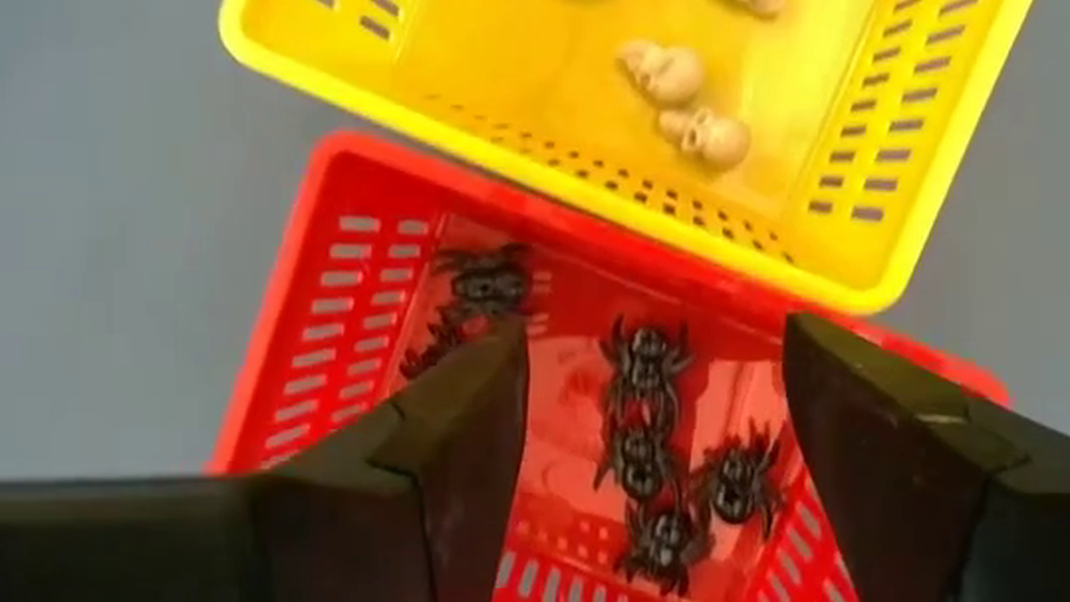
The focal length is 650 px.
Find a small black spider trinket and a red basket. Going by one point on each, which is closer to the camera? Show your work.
Small black spider trinket: at (668, 533), depth ~ 18.7 cm
Red basket: at (394, 205), depth ~ 16.5 cm
Comparison: 16.5 < 18.7
Closer: red basket
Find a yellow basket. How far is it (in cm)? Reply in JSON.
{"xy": [394, 8], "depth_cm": 18.1}
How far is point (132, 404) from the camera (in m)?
0.21
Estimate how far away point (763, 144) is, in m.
0.18
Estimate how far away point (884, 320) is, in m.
0.18
